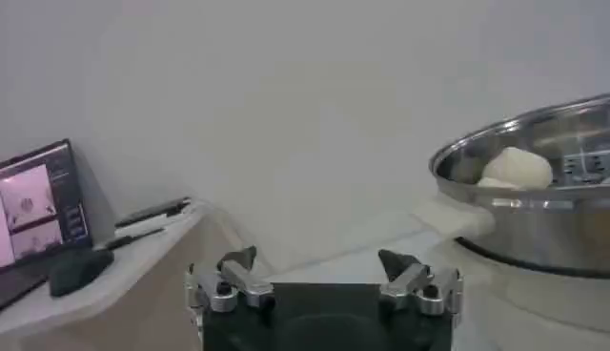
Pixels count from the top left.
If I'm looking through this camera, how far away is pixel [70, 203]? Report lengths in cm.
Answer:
70.3
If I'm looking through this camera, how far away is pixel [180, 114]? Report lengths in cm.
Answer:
69.5
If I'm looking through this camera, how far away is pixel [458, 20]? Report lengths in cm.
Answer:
58.3
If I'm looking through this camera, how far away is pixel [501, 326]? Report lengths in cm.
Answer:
33.9
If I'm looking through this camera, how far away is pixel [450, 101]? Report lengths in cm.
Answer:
62.4
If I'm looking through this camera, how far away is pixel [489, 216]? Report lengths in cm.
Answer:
27.7
